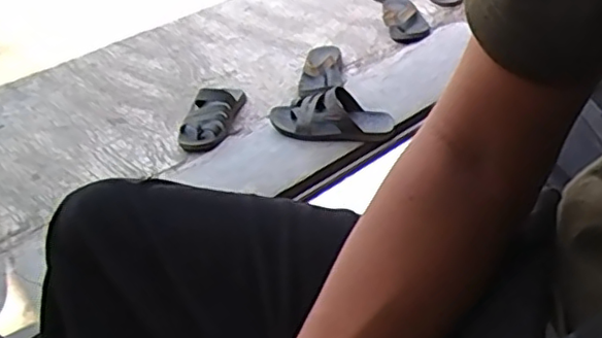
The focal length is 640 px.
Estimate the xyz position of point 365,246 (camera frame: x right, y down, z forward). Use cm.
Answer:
(3.5, 4.2, 34.4)

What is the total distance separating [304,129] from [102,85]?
553 millimetres

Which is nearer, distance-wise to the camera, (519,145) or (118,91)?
(519,145)

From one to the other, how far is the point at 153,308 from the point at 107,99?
46.53 inches

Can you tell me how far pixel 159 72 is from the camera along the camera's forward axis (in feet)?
5.423

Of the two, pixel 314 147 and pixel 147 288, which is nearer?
pixel 147 288

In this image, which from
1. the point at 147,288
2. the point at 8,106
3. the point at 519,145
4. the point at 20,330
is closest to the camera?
the point at 519,145

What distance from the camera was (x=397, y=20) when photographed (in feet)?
5.777

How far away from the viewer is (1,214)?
1221mm

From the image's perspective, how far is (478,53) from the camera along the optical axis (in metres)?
0.312

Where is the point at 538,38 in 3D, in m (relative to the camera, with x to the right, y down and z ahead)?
(0.102, -0.056, 0.273)

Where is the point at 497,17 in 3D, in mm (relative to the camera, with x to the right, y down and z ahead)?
(87, -67, 283)

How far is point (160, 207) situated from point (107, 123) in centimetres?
106.0

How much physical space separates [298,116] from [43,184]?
53.8cm

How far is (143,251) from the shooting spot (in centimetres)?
45.6

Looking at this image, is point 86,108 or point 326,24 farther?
point 326,24

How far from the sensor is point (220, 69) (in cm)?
167.0

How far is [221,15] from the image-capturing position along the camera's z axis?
193.0cm

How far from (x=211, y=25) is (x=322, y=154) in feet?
2.358

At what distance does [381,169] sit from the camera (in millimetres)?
1270

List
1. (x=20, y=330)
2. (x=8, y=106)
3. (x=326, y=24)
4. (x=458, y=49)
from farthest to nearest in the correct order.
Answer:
(x=326, y=24), (x=458, y=49), (x=8, y=106), (x=20, y=330)

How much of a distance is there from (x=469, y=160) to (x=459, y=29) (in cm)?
149.1

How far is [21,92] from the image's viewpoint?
1553mm
